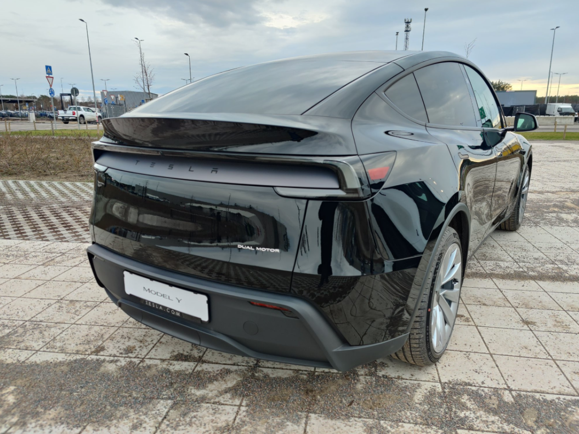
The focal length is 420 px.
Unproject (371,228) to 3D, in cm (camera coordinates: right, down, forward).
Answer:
(30, 4, 151)

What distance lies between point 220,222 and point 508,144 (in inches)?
107

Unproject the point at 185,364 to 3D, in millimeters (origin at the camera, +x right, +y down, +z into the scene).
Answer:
(-562, 795, 2254)

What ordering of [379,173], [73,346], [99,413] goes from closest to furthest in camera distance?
[379,173] → [99,413] → [73,346]

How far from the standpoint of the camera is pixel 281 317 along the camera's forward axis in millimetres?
1561

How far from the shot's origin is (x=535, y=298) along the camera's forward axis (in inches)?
119

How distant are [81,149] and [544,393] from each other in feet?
42.6

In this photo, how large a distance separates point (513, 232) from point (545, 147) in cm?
1393

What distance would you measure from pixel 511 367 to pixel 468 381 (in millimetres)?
294

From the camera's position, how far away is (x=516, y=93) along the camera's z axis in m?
46.1

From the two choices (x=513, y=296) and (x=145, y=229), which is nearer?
(x=145, y=229)

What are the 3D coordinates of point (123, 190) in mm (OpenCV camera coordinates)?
(-757, -119, 1898)

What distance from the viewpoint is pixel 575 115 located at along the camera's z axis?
4152 cm

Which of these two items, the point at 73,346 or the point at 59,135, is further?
the point at 59,135

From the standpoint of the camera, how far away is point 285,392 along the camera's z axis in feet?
6.59

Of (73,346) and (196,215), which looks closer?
(196,215)

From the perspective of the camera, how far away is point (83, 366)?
224cm

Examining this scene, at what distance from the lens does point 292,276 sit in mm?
1525

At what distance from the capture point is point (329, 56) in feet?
8.32

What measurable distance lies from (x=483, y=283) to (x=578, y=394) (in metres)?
1.40

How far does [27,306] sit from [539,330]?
3434 mm

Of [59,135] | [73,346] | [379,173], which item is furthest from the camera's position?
[59,135]

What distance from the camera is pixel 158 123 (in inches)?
70.7
